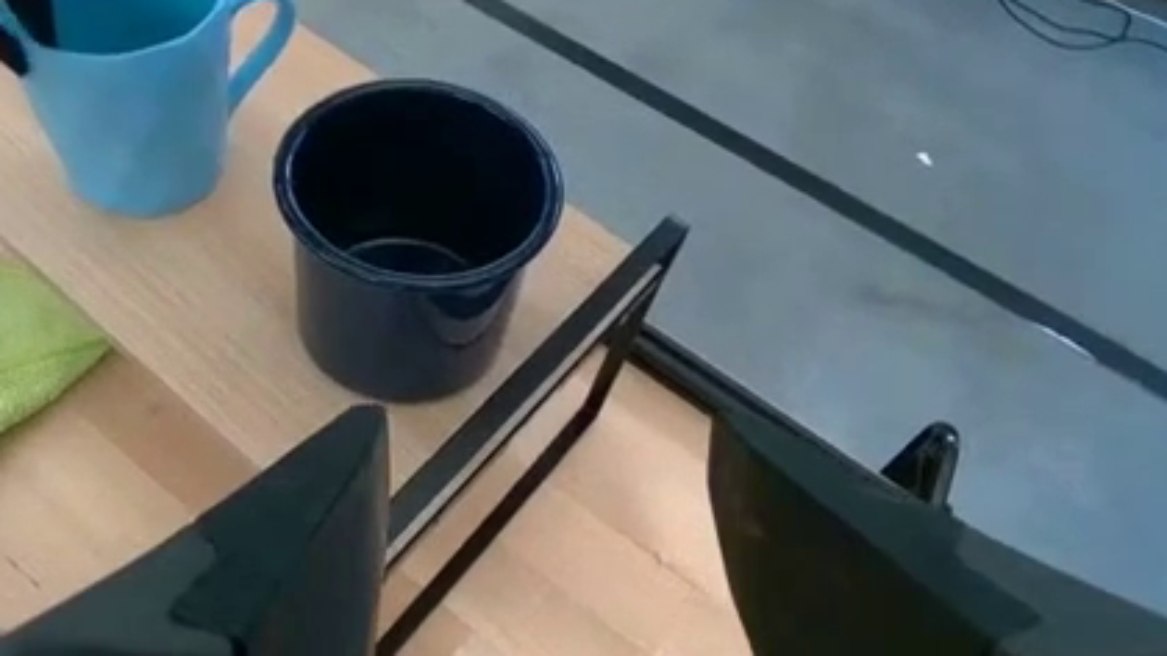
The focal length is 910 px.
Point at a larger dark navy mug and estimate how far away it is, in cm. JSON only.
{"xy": [415, 234], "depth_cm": 39.3}
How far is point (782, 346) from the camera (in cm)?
165.0
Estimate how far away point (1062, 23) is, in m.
2.456
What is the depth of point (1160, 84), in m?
2.339
